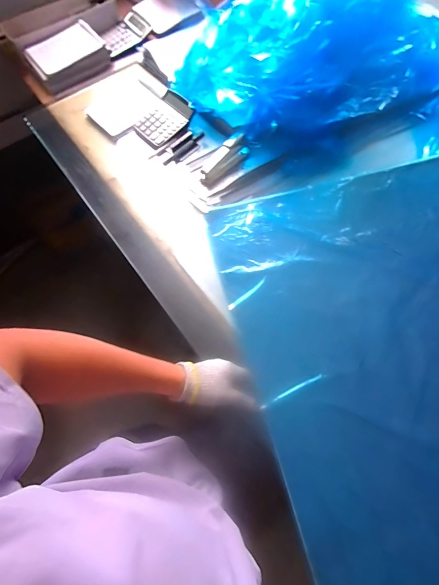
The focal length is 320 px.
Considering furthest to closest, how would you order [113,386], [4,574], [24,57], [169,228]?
[24,57]
[169,228]
[113,386]
[4,574]

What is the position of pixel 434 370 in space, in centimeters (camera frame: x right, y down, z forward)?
(39.3, 14.2, 58.2)

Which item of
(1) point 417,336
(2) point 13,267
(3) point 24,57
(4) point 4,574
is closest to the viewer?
(4) point 4,574

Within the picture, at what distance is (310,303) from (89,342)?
429 millimetres

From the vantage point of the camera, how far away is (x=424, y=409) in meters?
0.553

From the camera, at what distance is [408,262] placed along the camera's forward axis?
2.223 ft

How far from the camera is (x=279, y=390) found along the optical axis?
575mm

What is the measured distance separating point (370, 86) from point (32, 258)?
174.1 cm

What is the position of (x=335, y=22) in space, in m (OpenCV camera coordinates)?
(0.256, -0.596, 0.702)

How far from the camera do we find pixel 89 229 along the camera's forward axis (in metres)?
1.910

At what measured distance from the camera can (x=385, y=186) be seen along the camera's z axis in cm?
75.7

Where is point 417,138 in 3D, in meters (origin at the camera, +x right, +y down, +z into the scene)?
(0.516, -0.402, 0.829)

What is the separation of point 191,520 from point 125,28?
1410 mm

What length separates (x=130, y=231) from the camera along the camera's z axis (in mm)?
723

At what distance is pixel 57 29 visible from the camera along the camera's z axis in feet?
3.328

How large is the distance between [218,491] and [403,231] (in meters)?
0.643

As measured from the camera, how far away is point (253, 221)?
72.5 cm

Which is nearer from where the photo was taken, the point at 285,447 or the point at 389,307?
the point at 285,447

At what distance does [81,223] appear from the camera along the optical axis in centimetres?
184.8

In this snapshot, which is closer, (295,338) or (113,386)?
(113,386)

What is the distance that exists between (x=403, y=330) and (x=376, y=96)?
53.9 centimetres

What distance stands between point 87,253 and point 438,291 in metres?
1.856
